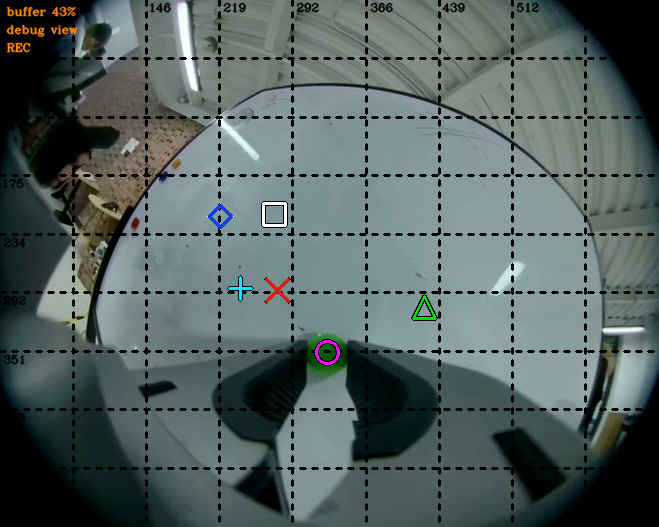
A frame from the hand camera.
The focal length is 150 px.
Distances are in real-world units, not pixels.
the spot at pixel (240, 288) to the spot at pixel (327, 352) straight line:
9.1 cm
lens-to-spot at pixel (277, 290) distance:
12.3 cm
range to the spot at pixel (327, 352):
10.3 cm
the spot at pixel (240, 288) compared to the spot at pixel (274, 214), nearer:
the spot at pixel (240, 288)
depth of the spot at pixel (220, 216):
15.7 cm
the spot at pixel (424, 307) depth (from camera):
10.7 cm
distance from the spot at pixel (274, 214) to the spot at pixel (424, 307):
15.8 cm
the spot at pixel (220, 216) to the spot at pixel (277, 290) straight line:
11.9 cm
